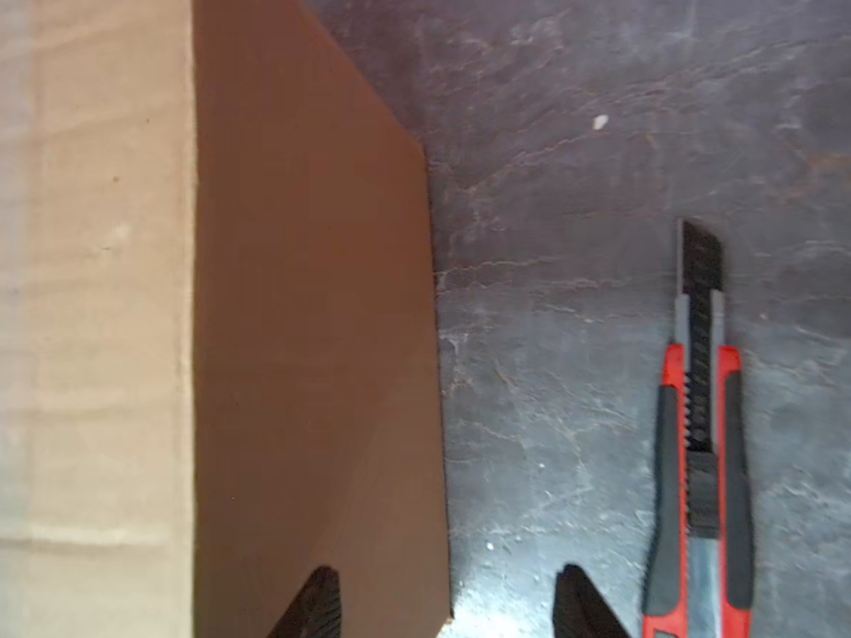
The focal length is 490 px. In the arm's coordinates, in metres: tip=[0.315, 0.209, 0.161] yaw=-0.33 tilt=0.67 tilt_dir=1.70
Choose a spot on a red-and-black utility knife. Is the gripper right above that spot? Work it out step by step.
Red-and-black utility knife: pixel (700, 576)
Where the gripper would land: (538, 470)
Gap right in the picture ≈ 0.067 m
Gap up in the picture ≈ -0.037 m
Picture right, in the arm's axes = (cos(yaw), sin(yaw)) = (cos(-0.33), sin(-0.33)) = (0.946, -0.324)
Picture up, in the arm's axes = (-sin(yaw), cos(yaw)) = (0.324, 0.946)
Move = gap right * picture right + gap up * picture up = 0.067 * (0.946, -0.324) + (-0.037) * (0.324, 0.946) = (0.051, -0.057) m
Target = tip + move = (0.315, 0.209) + (0.051, -0.057) = (0.366, 0.152) m
Length of the move = sqrt(0.051^2 + (-0.057)^2) = 0.076 m
Lined up (within 0.02 m)? 0.076 >= 0.02, so no
